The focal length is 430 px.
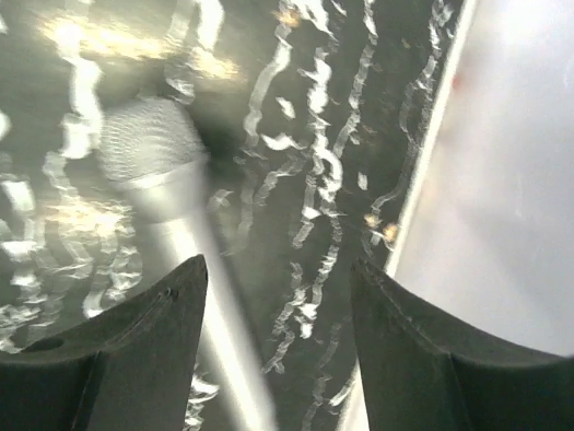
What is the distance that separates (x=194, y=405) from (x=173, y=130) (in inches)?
7.91

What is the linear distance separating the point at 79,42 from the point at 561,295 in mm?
274

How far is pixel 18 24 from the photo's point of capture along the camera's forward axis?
20.4 cm

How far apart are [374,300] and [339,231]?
175 millimetres

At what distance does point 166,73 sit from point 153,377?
0.596 ft

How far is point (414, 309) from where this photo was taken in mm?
97

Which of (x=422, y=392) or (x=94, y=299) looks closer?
(x=422, y=392)

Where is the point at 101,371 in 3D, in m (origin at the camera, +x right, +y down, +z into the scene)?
(-0.028, 0.023, 0.063)

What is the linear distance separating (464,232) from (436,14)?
13.6 centimetres

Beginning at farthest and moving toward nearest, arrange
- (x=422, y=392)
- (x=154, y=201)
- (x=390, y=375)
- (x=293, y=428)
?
(x=293, y=428) > (x=154, y=201) > (x=390, y=375) > (x=422, y=392)

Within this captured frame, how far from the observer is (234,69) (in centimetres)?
23.7

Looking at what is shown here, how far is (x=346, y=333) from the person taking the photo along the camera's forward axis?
314mm

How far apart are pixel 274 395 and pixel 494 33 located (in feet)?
0.941

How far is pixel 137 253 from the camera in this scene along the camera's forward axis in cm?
25.5

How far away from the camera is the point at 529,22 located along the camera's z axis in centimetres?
25.1

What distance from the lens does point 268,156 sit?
0.258 metres

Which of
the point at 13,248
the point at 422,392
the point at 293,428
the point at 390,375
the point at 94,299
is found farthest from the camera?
the point at 293,428

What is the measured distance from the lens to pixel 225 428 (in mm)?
314

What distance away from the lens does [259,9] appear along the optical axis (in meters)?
0.230

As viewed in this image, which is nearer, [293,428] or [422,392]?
[422,392]

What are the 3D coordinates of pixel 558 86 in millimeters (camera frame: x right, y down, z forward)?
(146, -69, 229)

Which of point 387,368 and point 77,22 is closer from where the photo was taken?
point 387,368

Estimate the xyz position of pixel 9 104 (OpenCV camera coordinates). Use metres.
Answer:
(-0.141, -0.056, 0.213)
